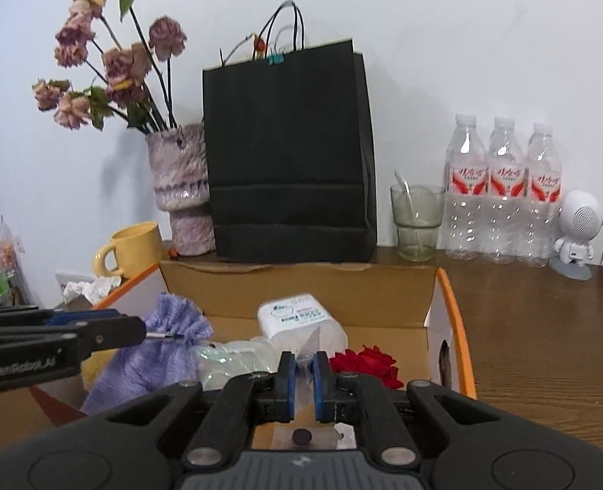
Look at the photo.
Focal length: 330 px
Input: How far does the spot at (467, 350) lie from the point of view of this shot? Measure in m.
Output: approx. 0.183 meters
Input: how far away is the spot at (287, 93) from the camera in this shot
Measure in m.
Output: approx. 0.435 meters
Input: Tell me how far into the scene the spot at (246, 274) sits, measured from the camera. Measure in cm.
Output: approx. 35.4 centimeters
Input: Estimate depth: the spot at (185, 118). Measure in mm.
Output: approx. 627 millimeters
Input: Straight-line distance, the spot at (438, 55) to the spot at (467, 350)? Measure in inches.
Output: approx. 18.0 inches
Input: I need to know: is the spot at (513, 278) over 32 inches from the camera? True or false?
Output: false
